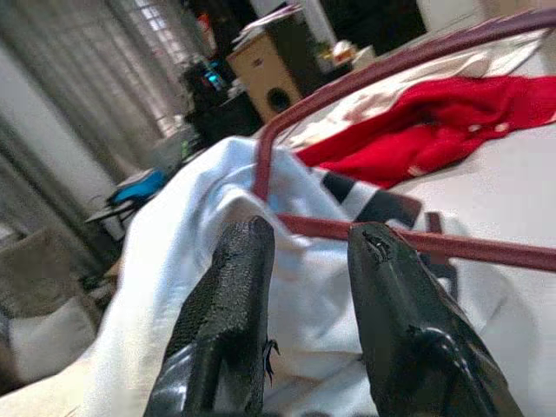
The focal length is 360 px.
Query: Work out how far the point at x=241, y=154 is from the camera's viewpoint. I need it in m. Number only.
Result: 0.148
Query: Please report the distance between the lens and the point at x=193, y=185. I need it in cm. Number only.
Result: 13.0
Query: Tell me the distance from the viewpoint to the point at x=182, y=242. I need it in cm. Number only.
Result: 12.2
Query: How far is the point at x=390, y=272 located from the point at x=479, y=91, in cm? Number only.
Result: 54.4
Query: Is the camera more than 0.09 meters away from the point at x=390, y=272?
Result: No
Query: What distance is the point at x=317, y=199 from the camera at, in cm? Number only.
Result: 16.1
